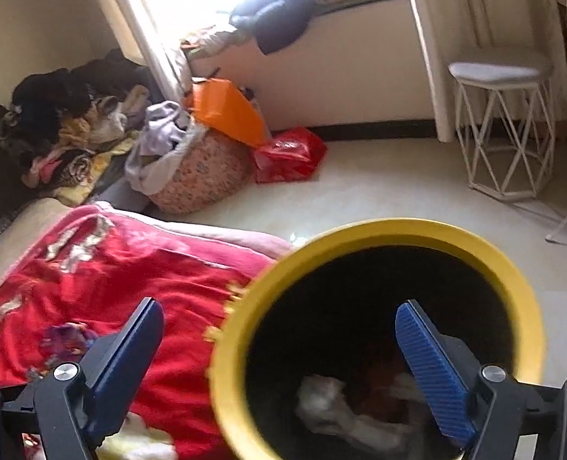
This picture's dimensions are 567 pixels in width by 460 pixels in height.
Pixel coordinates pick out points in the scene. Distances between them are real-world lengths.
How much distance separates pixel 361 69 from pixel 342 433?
4.574 feet

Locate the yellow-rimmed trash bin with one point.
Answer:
[378, 234]

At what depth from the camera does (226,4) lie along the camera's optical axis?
5.542ft

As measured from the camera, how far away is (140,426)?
268 mm

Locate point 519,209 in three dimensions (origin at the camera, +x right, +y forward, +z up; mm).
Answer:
(761, 884, 57)

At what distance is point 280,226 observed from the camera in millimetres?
1333

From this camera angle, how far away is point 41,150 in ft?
4.689

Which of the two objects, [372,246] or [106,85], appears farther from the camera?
[106,85]

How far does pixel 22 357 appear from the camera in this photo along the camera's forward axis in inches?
15.37

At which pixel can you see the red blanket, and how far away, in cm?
(130, 271), 44.7 cm

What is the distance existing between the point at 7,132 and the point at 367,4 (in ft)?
6.501

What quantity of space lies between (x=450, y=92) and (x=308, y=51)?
2.308 feet

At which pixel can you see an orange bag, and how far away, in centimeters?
(227,108), 151.6 centimeters

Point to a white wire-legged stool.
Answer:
(500, 130)

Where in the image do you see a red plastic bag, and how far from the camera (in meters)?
[289,153], 1.537 meters

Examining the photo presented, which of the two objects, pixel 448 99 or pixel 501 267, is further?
pixel 448 99

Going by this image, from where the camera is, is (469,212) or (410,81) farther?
(410,81)

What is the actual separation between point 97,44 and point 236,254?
2692 mm

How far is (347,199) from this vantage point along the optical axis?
4.245 ft

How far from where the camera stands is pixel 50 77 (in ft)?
4.650

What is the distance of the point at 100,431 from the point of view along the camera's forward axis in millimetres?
63

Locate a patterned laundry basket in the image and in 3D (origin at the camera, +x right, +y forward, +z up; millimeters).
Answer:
[201, 179], at (-393, 1562, 239)

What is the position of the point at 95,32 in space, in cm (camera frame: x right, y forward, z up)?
(-151.0, 201.5, 156.6)
